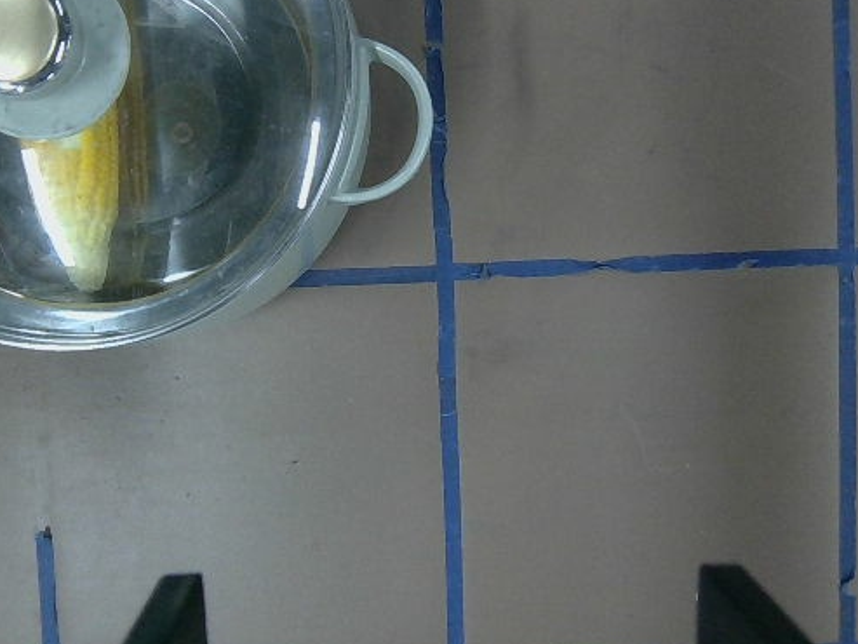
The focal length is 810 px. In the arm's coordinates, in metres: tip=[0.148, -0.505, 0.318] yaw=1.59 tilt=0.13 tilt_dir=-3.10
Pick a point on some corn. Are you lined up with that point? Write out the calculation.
Corn: at (72, 171)
Where the gripper would land: (411, 400)
Offset right in the image ≈ -0.159 m
Offset up in the image ≈ 0.122 m
Image right, in the arm's axes = (cos(yaw), sin(yaw)) = (cos(1.59), sin(1.59)) = (-0.019, 1.000)
Image up, in the arm's axes = (-sin(yaw), cos(yaw)) = (-1.000, -0.019)
Move = offset right × image right + offset up × image up = -0.159 × (-0.019, 1.000) + 0.122 × (-1.000, -0.019) = (-0.119, -0.161) m
New position = tip + move = (0.148, -0.505) + (-0.119, -0.161) = (0.029, -0.666) m
Length of the move = √((-0.119)² + (-0.161)²) = 0.200 m
Lined up (within 0.02 m)? 0.200 ≥ 0.02, so no
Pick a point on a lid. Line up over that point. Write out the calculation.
Lid: at (91, 84)
Where the gripper would land: (411, 400)
Offset right in the image ≈ -0.118 m
Offset up in the image ≈ 0.139 m
Image right, in the arm's axes = (cos(yaw), sin(yaw)) = (cos(1.59), sin(1.59)) = (-0.019, 1.000)
Image up, in the arm's axes = (-sin(yaw), cos(yaw)) = (-1.000, -0.019)
Move = offset right × image right + offset up × image up = -0.118 × (-0.019, 1.000) + 0.139 × (-1.000, -0.019) = (-0.137, -0.121) m
New position = tip + move = (0.148, -0.505) + (-0.137, -0.121) = (0.011, -0.626) m
Length of the move = √((-0.137)² + (-0.121)²) = 0.183 m
Lined up before the move (within 0.02 m)? 0.183 ≥ 0.02, so no
